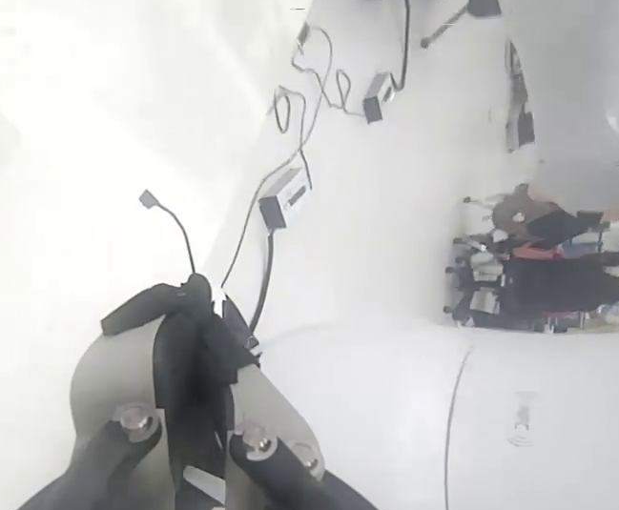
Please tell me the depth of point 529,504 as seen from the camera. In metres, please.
Point 529,504 sits about 0.267 m away.
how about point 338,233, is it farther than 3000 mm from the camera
no
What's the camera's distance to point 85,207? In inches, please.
Roughly 11.6 in.
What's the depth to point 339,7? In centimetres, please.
Maybe 217.0 cm.
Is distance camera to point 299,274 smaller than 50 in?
no
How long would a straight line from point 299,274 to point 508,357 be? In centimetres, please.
approx 152.8 cm
